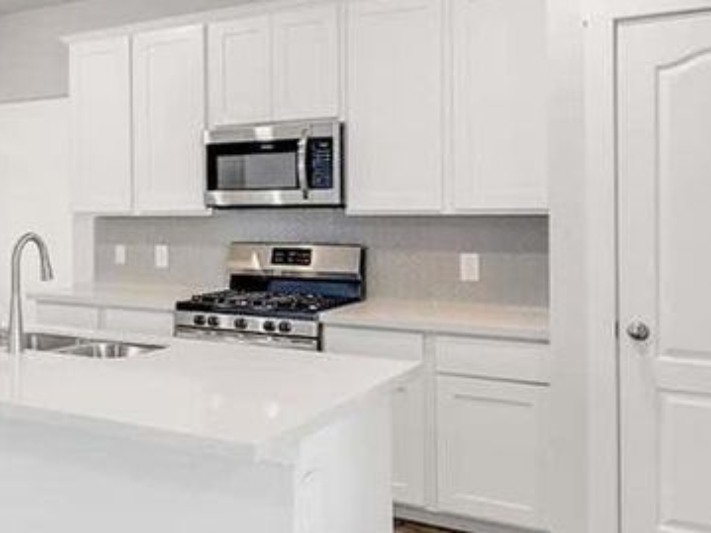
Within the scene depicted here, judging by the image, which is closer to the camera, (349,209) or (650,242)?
(650,242)

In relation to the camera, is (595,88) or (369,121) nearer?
(595,88)

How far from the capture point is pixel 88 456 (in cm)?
230

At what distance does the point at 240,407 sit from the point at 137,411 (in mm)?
234

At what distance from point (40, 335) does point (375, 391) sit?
50.4 inches

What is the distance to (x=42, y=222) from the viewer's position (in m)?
5.52

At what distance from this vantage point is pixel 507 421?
3.78 metres

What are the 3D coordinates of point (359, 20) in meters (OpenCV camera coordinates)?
(-0.01, -1.12, 4.19)

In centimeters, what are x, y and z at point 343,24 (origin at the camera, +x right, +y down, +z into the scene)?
(-8, -111, 422)

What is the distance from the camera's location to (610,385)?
348 cm

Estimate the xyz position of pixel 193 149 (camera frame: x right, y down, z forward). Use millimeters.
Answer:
(-844, -602, 4580)

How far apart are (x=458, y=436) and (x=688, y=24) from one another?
171 centimetres

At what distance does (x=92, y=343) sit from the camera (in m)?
2.98

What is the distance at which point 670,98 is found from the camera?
334 cm

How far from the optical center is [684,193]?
3353 mm

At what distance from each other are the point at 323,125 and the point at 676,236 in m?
1.57

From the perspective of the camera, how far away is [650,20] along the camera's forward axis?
335 centimetres

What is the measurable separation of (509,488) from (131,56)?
2.80 meters

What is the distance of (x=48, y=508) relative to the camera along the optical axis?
7.74 feet

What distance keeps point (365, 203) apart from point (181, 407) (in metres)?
2.34
